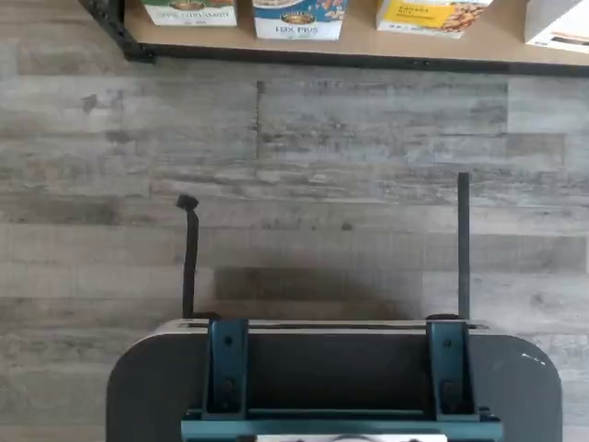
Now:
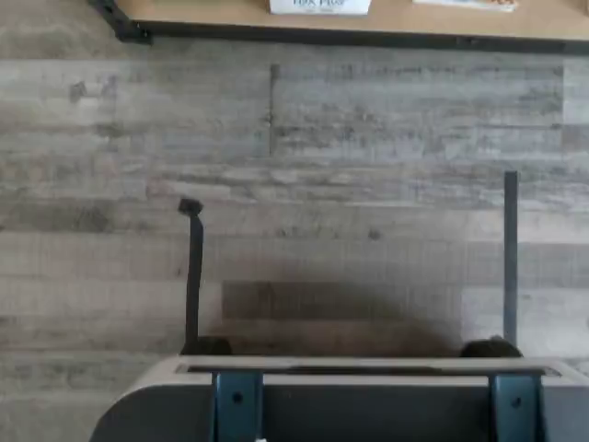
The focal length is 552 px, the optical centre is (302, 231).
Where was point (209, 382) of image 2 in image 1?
[205, 331]
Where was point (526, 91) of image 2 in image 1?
[477, 105]
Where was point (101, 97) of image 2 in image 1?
[110, 108]
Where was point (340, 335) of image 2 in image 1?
[317, 314]
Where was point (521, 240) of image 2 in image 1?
[472, 232]
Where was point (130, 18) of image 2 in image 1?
[137, 42]
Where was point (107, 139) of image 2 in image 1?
[115, 144]
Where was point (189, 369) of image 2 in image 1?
[188, 325]
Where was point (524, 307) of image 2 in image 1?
[475, 289]
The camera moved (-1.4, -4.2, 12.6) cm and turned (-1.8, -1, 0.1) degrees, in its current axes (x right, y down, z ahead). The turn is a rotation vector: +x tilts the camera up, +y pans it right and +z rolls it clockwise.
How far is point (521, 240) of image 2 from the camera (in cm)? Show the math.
Same point in image 1: (472, 232)
Lens distortion: small
With the camera's turn undone = (472, 232) rotated by (1.8, 1, -0.1) degrees = (483, 214)
Disparity in x = 483 − 521 = -38 px
Pixels from centre = 483 − 302 = 181 px
Depth = (focal length × move right − pixels from centre × move ahead) ÷ disparity = (552 × (-1.4) − 181 × 12.6) ÷ (-38) = (-772.8 − 2280.6) ÷ (-38) = -3053.4 ÷ (-38) = 80.4 cm
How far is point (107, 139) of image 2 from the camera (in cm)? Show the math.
Same point in image 1: (115, 144)
Lens distortion: small
With the camera's turn undone = (115, 144) rotated by (1.8, 1, -0.1) degrees = (125, 127)
Disparity in x = 125 − 107 = 18 px
Pixels from centre = 125 − 302 = -177 px
Depth = (focal length × move right − pixels from centre × move ahead) ÷ disparity = (552 × (-1.4) − (-177) × 12.6) ÷ 18 = (-772.8 − (-2230.2)) ÷ 18 = 1457.4 ÷ 18 = 81.0 cm
